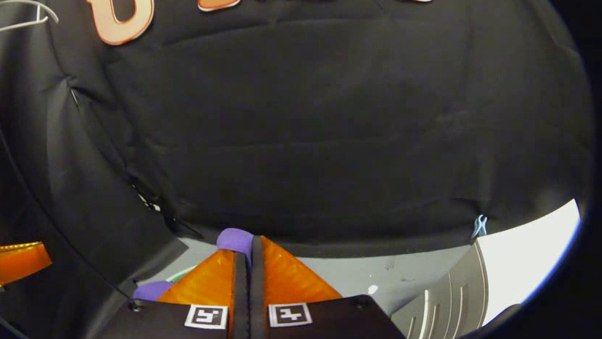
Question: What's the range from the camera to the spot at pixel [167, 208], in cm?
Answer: 100.3 cm

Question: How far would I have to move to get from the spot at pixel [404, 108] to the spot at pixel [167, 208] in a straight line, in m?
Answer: 1.124 m

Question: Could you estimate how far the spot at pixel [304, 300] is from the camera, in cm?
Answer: 8.7 cm

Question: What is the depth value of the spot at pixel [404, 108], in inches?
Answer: 24.8 in

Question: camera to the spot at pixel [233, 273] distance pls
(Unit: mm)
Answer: 105 mm

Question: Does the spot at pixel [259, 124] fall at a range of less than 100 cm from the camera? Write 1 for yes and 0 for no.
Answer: 1

